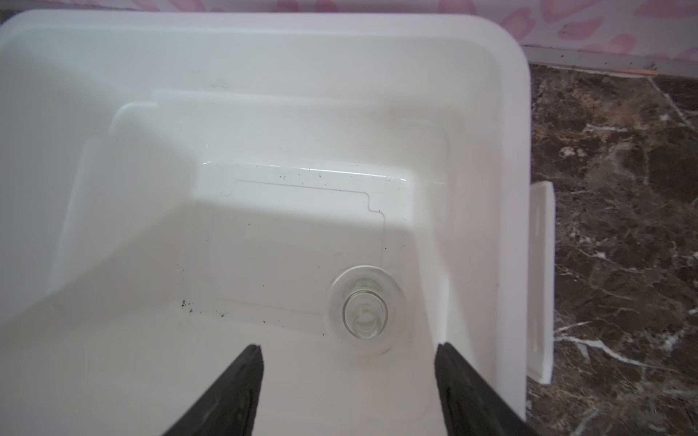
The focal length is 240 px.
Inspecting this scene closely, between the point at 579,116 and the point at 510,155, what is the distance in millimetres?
268

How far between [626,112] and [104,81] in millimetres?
516

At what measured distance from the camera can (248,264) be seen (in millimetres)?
287

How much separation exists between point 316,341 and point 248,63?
0.818 ft

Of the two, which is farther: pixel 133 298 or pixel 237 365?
pixel 133 298

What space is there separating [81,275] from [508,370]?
29.8 centimetres

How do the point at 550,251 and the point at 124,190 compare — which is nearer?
the point at 550,251

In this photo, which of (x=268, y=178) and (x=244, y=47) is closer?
(x=244, y=47)

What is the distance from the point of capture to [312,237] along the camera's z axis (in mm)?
285

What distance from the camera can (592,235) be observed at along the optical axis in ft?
0.86

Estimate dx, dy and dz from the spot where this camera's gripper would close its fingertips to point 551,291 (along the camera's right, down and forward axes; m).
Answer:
(0.109, -0.014, 0.034)

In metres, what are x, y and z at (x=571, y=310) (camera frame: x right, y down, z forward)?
(0.235, 0.090, 0.255)

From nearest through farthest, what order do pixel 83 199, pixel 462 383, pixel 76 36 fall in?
1. pixel 462 383
2. pixel 76 36
3. pixel 83 199

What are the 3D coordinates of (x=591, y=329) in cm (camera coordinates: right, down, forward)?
(25.3, 10.7, 25.1)

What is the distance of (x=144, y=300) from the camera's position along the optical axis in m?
0.24

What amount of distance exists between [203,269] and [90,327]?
104mm

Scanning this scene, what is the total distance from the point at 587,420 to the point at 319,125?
37.3 cm

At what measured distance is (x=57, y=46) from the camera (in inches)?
6.66

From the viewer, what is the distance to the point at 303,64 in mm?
154

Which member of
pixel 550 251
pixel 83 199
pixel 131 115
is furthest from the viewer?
pixel 131 115

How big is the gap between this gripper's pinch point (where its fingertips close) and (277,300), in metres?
0.20

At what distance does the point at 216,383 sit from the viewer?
0.07 metres

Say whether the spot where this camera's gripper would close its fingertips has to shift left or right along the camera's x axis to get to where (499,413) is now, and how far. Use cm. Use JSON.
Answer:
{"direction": "right", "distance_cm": 4.0}

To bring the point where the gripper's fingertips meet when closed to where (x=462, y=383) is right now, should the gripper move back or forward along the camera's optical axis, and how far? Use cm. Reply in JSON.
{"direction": "back", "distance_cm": 2.2}

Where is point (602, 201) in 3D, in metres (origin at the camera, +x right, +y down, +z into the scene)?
(0.279, -0.018, 0.266)

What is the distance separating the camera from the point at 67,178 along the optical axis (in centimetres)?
19.1

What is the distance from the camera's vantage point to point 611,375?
24.4 cm
